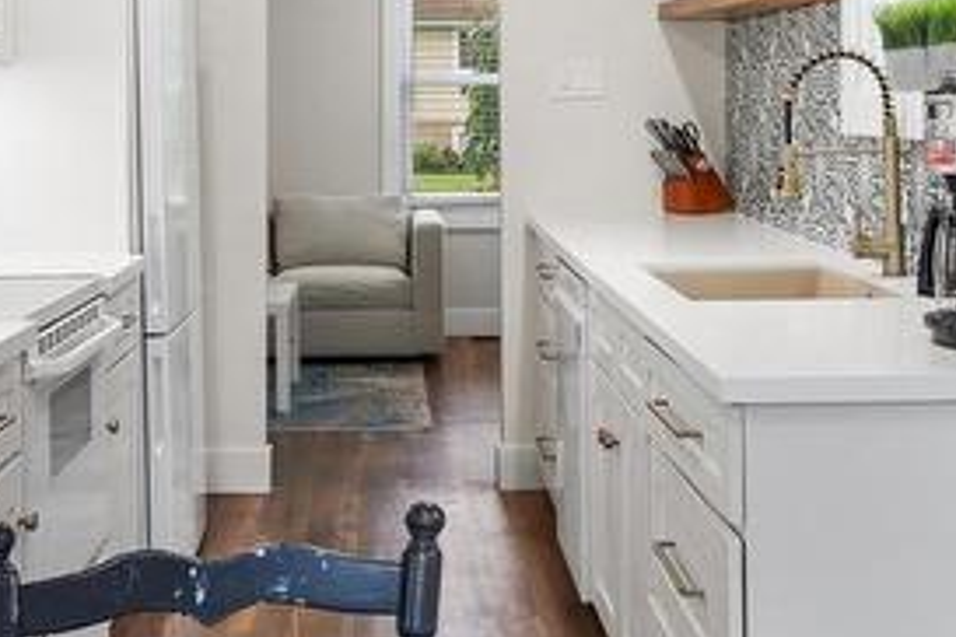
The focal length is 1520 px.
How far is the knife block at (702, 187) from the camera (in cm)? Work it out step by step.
Edge pixels: (661, 192), (731, 192)
Actual size ≈ 21.9 cm
Size in the image = 731 - 661 = 70 px
Depth = focal length × actual size / size in the image = 1520 × 21.9 / 70 = 475.5 cm
